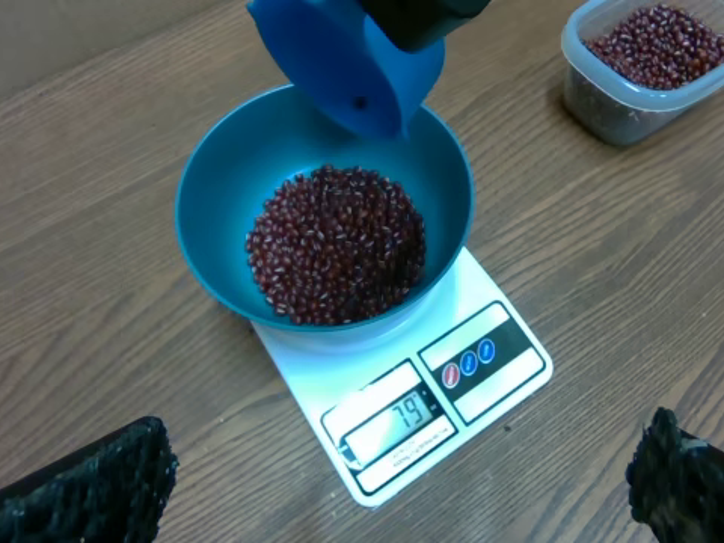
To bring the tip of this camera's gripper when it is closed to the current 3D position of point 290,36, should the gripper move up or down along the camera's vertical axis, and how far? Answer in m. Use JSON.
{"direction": "up", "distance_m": 0.142}

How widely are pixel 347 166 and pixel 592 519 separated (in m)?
0.280

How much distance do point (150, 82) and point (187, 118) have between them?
0.207 feet

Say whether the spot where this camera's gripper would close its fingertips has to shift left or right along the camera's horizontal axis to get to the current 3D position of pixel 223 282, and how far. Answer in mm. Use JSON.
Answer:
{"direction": "left", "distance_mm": 88}

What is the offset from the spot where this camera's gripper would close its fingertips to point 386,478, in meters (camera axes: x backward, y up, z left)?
(-0.197, -0.090, -0.006)

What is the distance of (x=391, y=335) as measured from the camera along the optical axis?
12.65 inches

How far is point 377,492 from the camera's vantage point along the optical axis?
0.948 ft

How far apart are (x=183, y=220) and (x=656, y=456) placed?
0.254 metres

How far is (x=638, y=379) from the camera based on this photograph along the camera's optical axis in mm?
315

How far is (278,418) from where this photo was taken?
32.7cm

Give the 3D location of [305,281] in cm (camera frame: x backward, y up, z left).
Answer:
(-31.3, -0.6, 3.5)

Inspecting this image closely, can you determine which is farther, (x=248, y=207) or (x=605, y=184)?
(x=605, y=184)

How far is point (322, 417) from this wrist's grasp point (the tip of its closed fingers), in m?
0.221

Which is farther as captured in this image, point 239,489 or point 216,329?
point 216,329

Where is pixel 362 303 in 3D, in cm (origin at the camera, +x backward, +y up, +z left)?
(-30.5, -2.0, -0.1)

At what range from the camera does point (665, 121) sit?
368 mm

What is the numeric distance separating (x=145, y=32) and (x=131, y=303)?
29.4 centimetres

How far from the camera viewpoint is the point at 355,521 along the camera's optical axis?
296 millimetres

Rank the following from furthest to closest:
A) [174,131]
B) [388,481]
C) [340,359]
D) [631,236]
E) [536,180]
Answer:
[174,131]
[536,180]
[631,236]
[340,359]
[388,481]

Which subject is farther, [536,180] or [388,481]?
[536,180]

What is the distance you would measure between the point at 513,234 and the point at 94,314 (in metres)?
0.315

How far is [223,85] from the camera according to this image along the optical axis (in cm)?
46.4

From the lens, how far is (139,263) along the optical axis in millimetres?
388

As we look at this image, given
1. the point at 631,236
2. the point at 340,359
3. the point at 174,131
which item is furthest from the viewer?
the point at 174,131

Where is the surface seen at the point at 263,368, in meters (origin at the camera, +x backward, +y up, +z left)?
(-0.343, -0.067, 0.067)

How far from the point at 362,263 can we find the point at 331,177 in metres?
0.072

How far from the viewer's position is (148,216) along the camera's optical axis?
1.334ft
